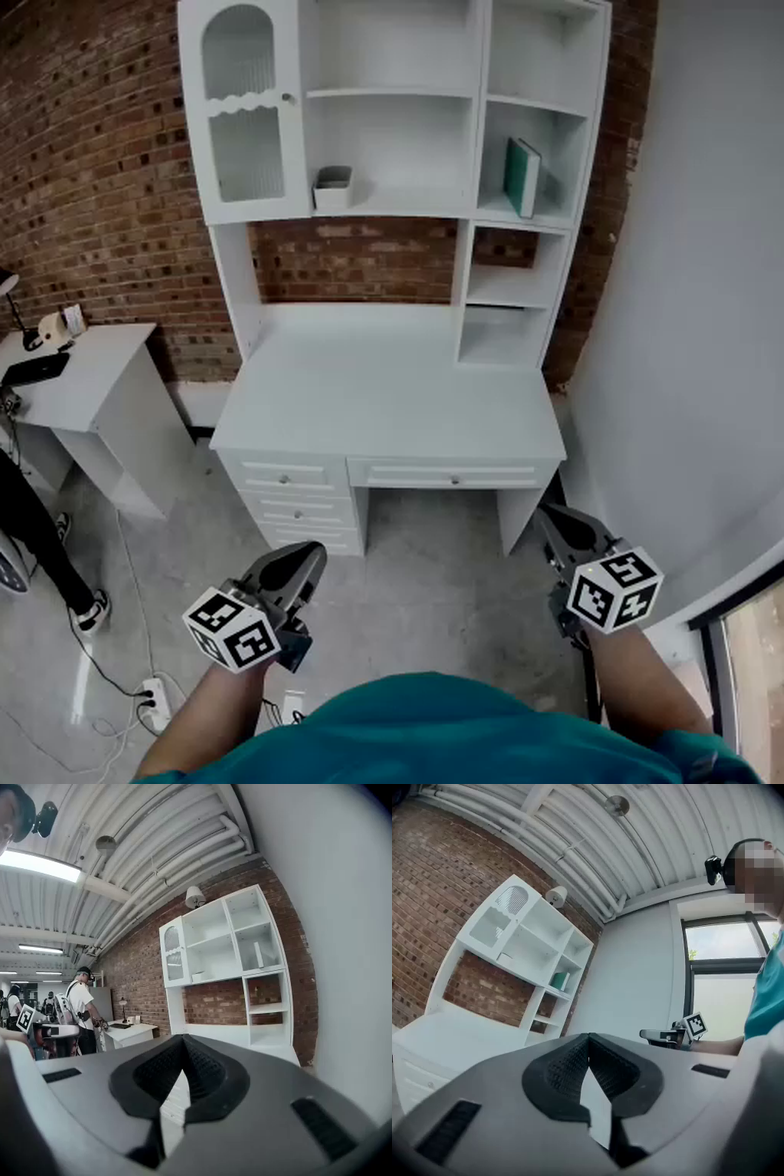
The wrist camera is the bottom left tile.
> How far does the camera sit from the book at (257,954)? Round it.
0.7 metres
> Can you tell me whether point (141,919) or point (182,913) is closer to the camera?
Point (182,913)
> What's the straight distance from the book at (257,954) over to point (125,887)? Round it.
2.1 metres
